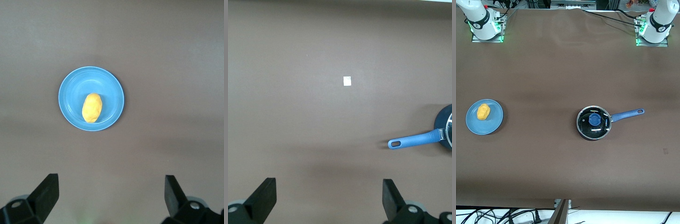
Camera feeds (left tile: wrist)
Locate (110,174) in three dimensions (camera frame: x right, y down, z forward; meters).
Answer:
(-0.003, 0.217, 0.630)

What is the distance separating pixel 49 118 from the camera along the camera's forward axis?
60.2 centimetres

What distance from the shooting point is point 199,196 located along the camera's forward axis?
2.053 feet

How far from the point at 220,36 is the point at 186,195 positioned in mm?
542

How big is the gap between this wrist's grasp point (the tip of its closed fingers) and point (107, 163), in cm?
47.2

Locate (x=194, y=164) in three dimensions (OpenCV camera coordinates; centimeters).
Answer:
(28.4, 18.1, 60.1)

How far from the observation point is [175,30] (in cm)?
51.6

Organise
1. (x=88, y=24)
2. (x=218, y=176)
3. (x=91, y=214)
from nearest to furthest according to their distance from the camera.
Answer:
(x=88, y=24) < (x=218, y=176) < (x=91, y=214)

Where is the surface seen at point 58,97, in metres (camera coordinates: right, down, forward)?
(-0.161, -0.043, 0.562)

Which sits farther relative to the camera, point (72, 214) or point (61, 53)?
point (72, 214)

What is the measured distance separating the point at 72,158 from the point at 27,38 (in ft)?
1.315

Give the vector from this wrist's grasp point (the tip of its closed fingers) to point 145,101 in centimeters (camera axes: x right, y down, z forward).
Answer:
(10.3, -9.2, 40.4)

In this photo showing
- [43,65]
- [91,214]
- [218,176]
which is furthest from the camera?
[91,214]

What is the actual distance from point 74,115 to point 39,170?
0.803 ft

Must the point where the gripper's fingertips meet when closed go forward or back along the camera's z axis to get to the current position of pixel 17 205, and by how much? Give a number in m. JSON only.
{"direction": "back", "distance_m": 0.055}

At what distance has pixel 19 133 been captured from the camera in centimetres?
62.0

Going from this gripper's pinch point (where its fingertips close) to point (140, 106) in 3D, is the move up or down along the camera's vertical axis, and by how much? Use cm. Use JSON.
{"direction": "up", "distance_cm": 7.9}

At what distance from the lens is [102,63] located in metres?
0.552

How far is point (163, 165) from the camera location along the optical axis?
61.0 cm

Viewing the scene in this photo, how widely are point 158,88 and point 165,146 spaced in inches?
7.72

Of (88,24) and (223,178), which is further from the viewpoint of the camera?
(223,178)

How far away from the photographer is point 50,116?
600mm

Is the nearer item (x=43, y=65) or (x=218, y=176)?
(x=43, y=65)

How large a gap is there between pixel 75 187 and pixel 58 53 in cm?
45.7

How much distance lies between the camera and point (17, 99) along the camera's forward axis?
59.5 cm

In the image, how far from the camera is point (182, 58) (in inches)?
20.92

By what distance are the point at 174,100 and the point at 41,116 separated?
43.3 cm
